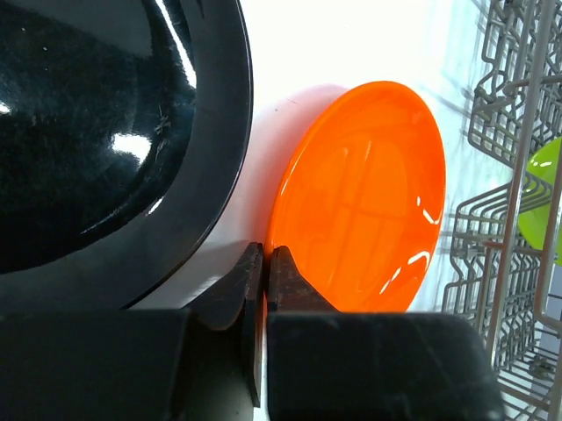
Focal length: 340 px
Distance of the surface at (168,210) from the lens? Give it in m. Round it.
0.11

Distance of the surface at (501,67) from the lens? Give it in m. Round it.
0.31

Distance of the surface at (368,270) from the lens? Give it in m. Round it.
0.21

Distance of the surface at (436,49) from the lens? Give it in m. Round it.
0.24

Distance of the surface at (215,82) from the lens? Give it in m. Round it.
0.12

